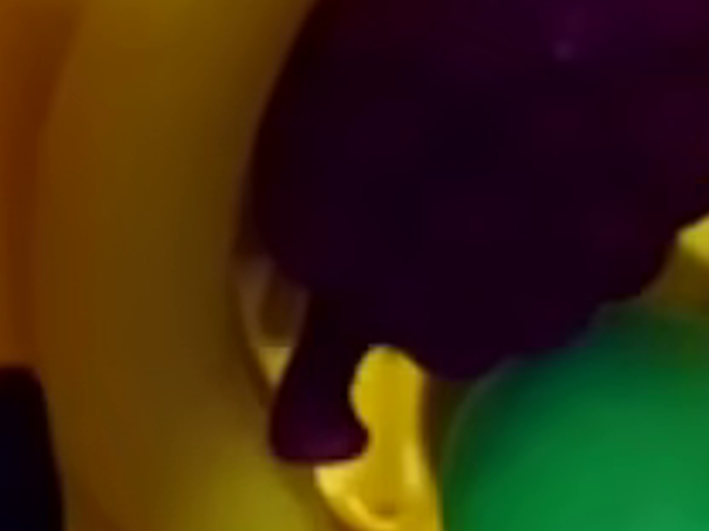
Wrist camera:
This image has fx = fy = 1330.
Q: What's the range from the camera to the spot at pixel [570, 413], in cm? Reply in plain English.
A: The depth of the spot at pixel [570, 413] is 20.3 cm.
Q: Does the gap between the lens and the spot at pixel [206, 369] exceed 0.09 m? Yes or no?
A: Yes
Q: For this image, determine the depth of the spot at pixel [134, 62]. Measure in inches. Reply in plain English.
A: The distance from the camera to the spot at pixel [134, 62] is 7.6 in.
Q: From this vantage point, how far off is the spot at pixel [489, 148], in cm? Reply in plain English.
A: From the lens, the spot at pixel [489, 148] is about 18.1 cm away.
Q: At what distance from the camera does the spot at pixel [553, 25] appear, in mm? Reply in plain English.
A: Along the camera's viewing axis, the spot at pixel [553, 25] is 176 mm out.
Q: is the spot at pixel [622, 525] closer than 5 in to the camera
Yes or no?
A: No
